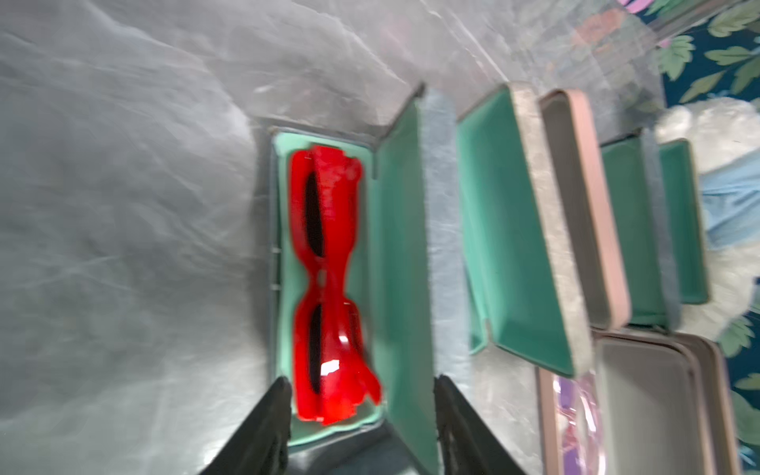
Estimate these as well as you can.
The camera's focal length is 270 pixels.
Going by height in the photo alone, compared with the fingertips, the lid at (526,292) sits higher.
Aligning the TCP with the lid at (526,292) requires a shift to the right.
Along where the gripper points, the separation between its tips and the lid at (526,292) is 7 cm.
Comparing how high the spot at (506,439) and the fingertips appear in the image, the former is lower.
